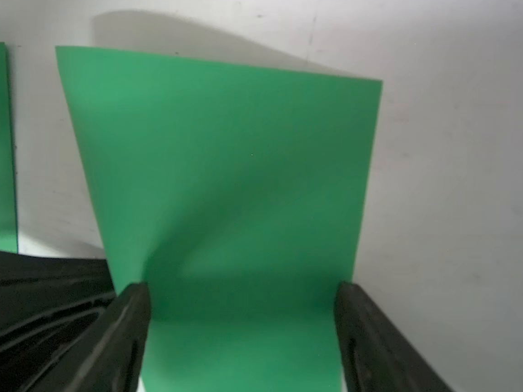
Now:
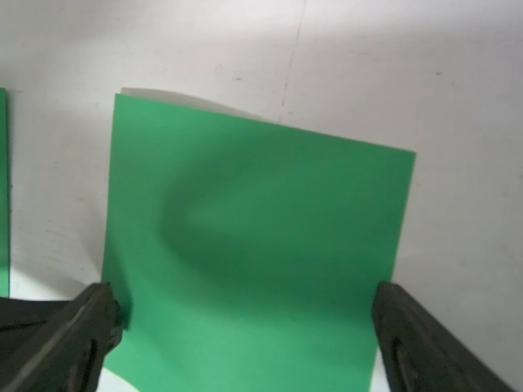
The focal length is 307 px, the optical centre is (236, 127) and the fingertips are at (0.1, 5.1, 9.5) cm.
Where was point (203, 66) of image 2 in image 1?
[219, 4]
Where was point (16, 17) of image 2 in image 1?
out of view
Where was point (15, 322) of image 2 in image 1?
[20, 276]
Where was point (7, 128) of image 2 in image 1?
[8, 86]
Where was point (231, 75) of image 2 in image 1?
[251, 12]
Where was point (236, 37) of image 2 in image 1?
out of view
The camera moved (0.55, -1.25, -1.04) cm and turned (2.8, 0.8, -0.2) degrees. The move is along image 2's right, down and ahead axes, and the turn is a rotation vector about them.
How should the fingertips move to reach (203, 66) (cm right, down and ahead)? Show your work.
Match in image 1: (219, 4)
Lens distortion: small
With the camera's turn undone = (219, 4) rotated by (-2.8, -0.8, 0.2) degrees = (215, 21)
Disparity in y = 21 - 66 = -45 px
Pixels from centre = 21 - 127 = -106 px
Depth = (focal length * move down - pixels from centre * move ahead) / disparity = (307 * (-1.25) - (-106) * (-1.04)) / (-45) = (-383.75 - 110.24) / (-45) = -493.99 / (-45) = 11.0 cm
Right of the camera: about -1.2 cm
Down from the camera: about -2.0 cm
Offset = (right, down, depth) - fingertips = (-1.2, -2.0, 11.0) - (0.1, 5.1, 9.5) = (-1.3, -7.1, 1.5) cm
Between the fingers? no
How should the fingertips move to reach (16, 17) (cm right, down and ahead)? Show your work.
Match in image 1: out of view, so can't triangulate
Depth: about 15.7 cm
Right of the camera: about -11.4 cm
Down from the camera: about -5.2 cm
Offset = (right, down, depth) - fingertips = (-11.4, -5.2, 15.7) - (0.1, 5.1, 9.5) = (-11.5, -10.3, 6.2) cm
Between the fingers? no
